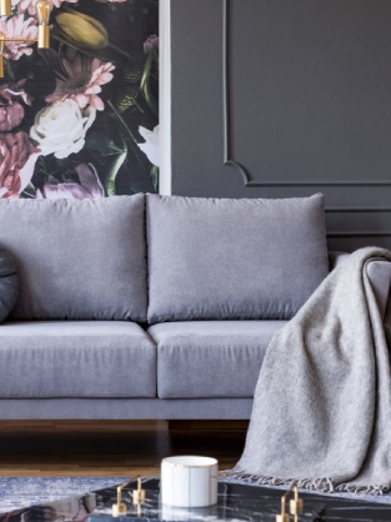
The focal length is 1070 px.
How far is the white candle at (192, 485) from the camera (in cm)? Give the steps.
Edge pixels: (159, 483), (217, 482)
Actual size ≈ 11.1 cm
Size in the image = √((217 − 159)² + (483 − 482)²) = 58 px
Distance from the camera = focal length × actual size ÷ size in the image = 1070 × 11.1 ÷ 58 = 204.8 cm
